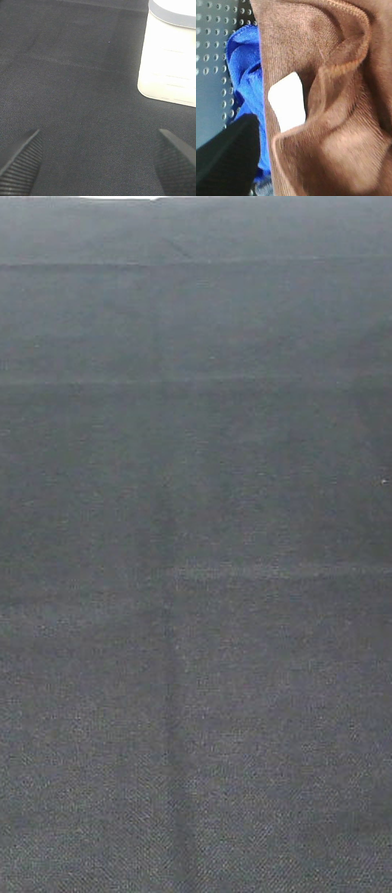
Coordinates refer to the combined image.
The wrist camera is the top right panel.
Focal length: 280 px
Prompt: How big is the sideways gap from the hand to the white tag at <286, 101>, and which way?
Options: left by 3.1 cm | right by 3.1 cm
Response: left by 3.1 cm

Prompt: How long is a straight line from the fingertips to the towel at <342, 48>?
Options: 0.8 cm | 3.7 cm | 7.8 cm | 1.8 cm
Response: 7.8 cm

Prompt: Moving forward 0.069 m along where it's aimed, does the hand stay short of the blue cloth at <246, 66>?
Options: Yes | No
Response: Yes

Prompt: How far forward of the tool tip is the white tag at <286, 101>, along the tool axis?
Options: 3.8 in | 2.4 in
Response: 2.4 in

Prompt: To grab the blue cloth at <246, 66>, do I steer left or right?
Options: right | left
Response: left

